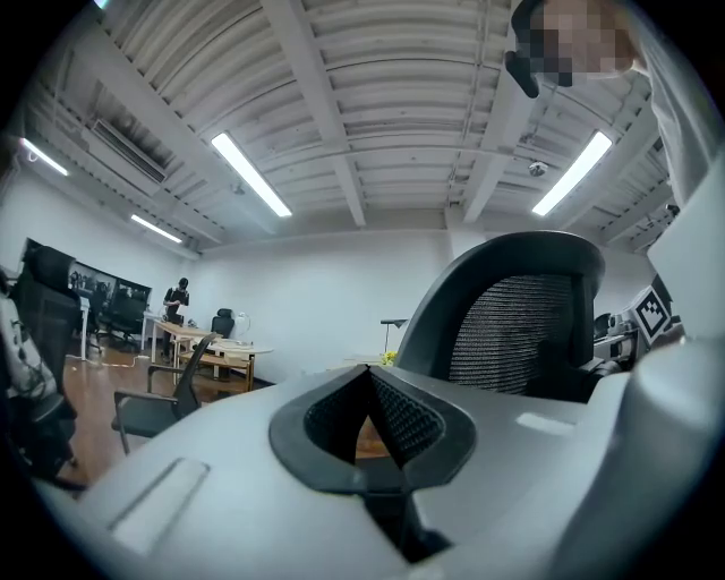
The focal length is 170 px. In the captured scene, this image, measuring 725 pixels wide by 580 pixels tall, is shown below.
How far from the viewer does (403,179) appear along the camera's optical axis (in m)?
1.933

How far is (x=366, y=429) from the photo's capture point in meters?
1.458

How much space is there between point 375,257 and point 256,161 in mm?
2039

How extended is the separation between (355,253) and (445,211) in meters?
1.484

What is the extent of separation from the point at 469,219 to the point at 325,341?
2603mm

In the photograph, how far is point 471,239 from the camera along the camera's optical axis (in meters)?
2.048

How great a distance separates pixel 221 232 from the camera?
3.017 meters

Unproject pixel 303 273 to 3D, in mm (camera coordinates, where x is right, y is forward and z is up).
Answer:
(-973, 2592, 185)

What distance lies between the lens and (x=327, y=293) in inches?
96.25

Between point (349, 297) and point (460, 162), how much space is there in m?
2.215

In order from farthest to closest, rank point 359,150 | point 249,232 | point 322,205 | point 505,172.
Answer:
point 249,232 → point 322,205 → point 505,172 → point 359,150

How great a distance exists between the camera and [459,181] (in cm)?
182.4

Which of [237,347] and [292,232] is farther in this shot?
[292,232]

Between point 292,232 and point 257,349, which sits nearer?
point 257,349

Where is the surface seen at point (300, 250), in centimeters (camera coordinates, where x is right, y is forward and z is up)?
(-106.3, 270.3, 57.2)

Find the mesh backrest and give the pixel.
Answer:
(514, 329)

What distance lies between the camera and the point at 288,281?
2600 mm

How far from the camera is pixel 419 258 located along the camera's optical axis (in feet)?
7.716
